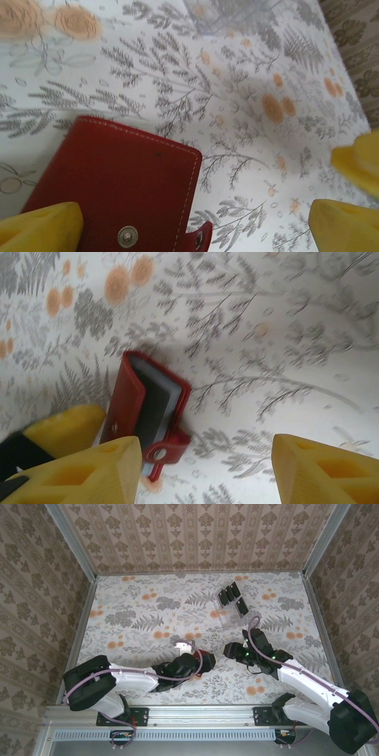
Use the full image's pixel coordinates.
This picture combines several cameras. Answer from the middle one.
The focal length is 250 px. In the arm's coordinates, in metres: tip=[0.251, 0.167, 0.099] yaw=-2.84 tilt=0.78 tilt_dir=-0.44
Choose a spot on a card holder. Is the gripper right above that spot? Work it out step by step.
Card holder: pixel (146, 406)
Spot straight below the gripper: (282, 411)
Error right in the picture ≈ -0.096 m
Error up in the picture ≈ 0.000 m
Picture right, in the arm's axes = (cos(yaw), sin(yaw)) = (cos(-2.84), sin(-2.84)) = (-0.955, -0.297)
Picture up, in the arm's axes = (-sin(yaw), cos(yaw)) = (0.297, -0.955)
Move = error right × picture right + error up × picture up = -0.096 × (-0.955, -0.297) + 0.000 × (0.297, -0.955) = (0.092, 0.029) m
Target = tip + move = (0.251, 0.167) + (0.092, 0.029) = (0.343, 0.196) m
Distance to move = √(0.092² + 0.029²) = 0.096 m
Lined up (within 0.02 m)? 0.096 ≥ 0.02, so no
